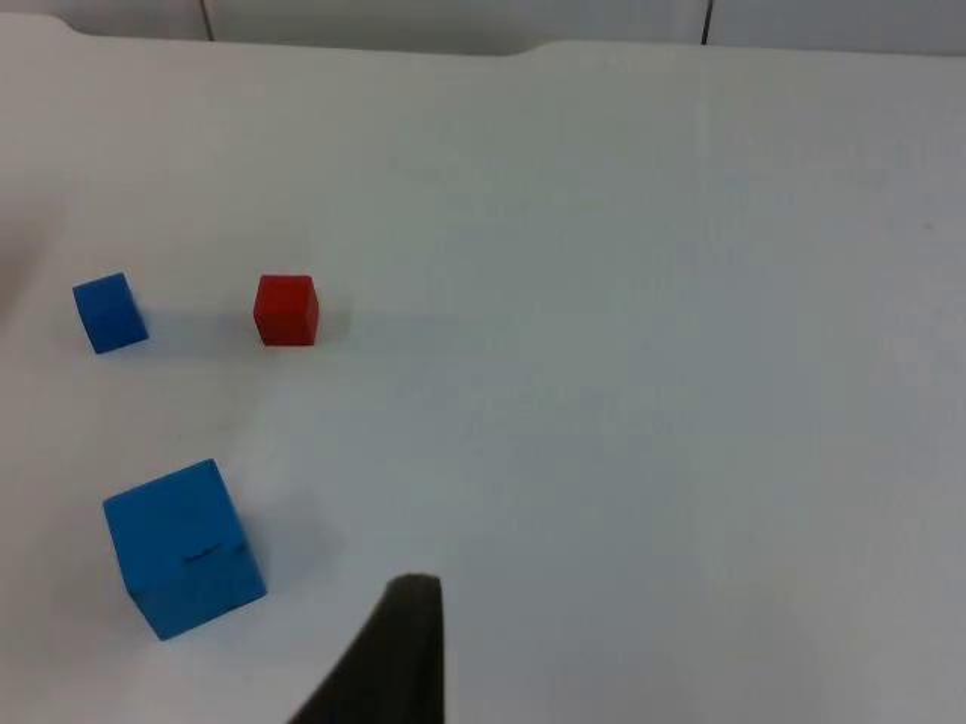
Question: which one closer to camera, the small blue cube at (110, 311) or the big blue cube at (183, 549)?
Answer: Going with the big blue cube.

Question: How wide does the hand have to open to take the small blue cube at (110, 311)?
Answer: roughly 3.0 cm

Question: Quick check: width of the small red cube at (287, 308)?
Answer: Looks like 3.6 cm.

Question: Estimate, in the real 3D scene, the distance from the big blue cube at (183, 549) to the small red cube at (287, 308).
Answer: Close to 16.3 cm.

